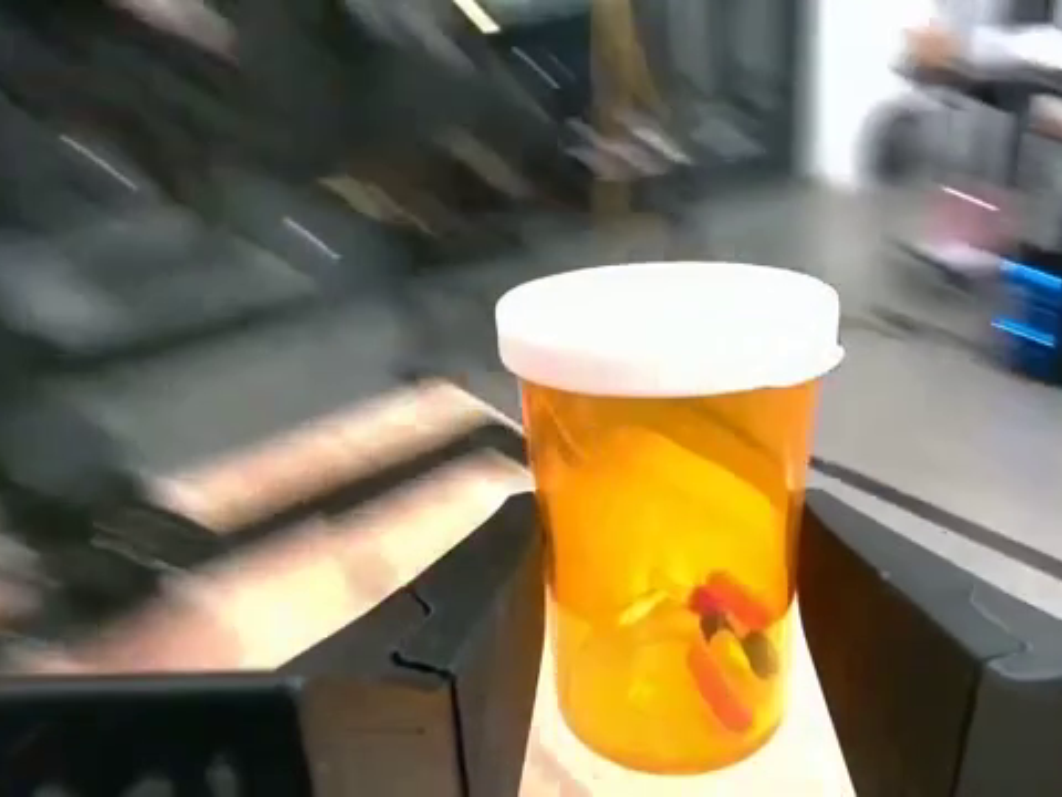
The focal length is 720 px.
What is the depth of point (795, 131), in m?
4.950
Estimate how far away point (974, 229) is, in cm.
334.8
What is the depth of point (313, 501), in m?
0.695
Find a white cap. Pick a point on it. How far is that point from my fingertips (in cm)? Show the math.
Where the fingertips would meet: at (677, 519), depth ≈ 10.9 cm
White cap: at (649, 330), depth ≈ 8.4 cm
Forward = object depth - fingertip depth = 8.4 - 10.9 = -2.5 cm
Right of the fingertips ≈ -0.6 cm
Down from the fingertips ≈ -2.6 cm
Straight-line distance = √(forward² + right² + down²) = √((-2.5)² + (-0.6)² + (-2.6)²) = 3.7 cm
